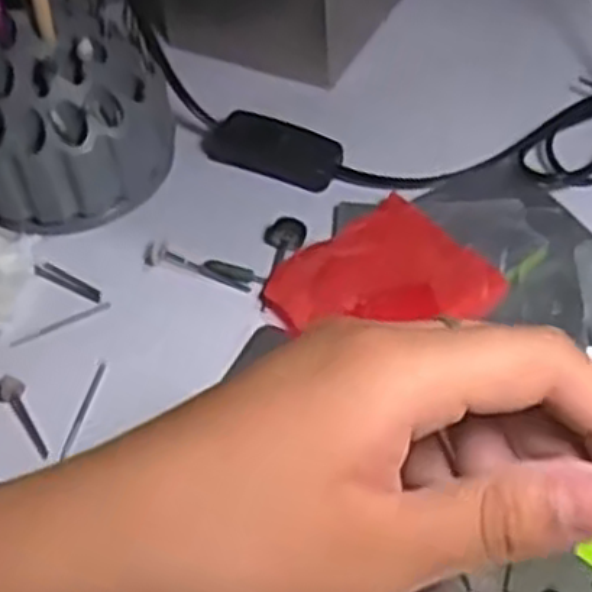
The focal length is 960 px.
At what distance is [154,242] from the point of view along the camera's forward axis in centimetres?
42.4

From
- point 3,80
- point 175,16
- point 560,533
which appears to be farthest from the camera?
point 175,16

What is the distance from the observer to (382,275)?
401 mm

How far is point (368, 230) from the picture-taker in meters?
0.422

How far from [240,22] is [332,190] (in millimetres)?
113

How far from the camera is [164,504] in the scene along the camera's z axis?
0.220 m

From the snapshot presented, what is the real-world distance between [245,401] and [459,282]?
0.579 feet

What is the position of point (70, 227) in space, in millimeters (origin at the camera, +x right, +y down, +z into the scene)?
(-101, -30, 437)

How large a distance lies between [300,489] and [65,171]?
0.236 m

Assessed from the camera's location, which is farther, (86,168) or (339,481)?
(86,168)

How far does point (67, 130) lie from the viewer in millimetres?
408

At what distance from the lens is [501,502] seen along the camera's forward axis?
8.81 inches

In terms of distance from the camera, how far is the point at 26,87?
40.5cm

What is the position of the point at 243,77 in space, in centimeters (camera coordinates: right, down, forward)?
(-2.7, -11.3, 50.2)

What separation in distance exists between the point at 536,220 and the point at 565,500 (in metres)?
0.213

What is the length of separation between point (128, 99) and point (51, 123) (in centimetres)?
3.6

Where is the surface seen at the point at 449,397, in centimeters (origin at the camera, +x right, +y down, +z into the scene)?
(3.8, 2.5, 23.7)

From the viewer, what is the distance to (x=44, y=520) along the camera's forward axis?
0.225 meters

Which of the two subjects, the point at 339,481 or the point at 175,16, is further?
the point at 175,16

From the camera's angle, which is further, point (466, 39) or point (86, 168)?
point (466, 39)

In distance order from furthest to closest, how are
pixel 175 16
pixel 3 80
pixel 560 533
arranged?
pixel 175 16 > pixel 3 80 > pixel 560 533

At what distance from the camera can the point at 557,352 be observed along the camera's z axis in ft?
0.807

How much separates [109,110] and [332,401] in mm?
229
